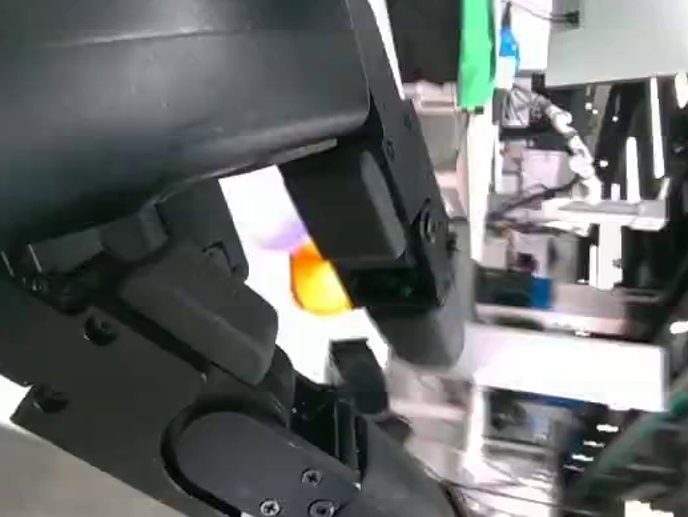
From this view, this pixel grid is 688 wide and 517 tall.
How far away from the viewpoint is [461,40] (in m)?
0.909

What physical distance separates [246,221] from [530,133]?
91.82 inches

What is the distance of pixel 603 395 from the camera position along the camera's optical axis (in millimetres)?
3085

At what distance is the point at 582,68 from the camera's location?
4.141 feet

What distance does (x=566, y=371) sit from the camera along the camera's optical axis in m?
3.233

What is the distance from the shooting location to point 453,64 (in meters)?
0.958

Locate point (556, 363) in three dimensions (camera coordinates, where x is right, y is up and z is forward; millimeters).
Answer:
(1367, -675, 3275)

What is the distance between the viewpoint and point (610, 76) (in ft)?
4.031

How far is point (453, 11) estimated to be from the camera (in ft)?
2.854

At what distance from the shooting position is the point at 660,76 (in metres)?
1.190

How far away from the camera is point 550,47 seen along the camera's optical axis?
1319mm

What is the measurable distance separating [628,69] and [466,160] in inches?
18.03

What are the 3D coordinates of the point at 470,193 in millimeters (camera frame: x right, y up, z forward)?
(310, 158, 1271)

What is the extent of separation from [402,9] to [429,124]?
1.216 ft

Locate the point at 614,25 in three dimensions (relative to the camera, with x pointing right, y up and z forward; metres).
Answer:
(0.677, 0.586, 1.270)
